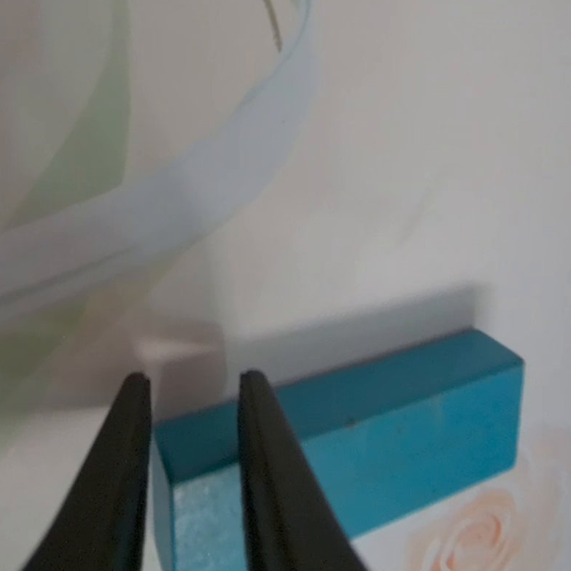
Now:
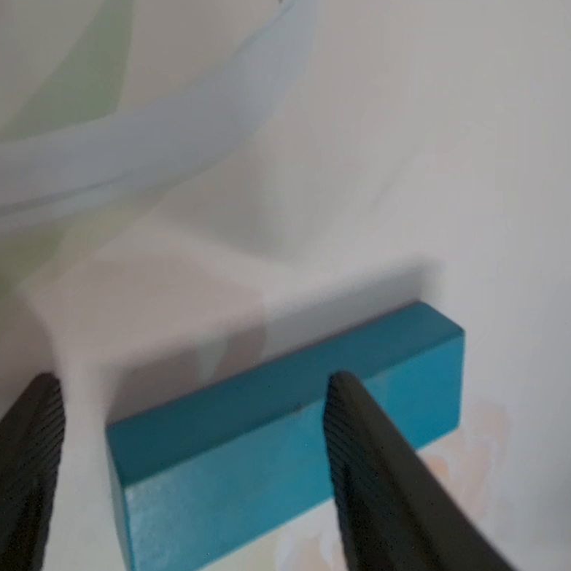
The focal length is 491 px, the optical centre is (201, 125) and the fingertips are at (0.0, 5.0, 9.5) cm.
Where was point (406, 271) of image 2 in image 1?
[454, 291]
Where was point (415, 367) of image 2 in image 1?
[467, 397]
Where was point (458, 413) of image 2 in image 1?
[520, 439]
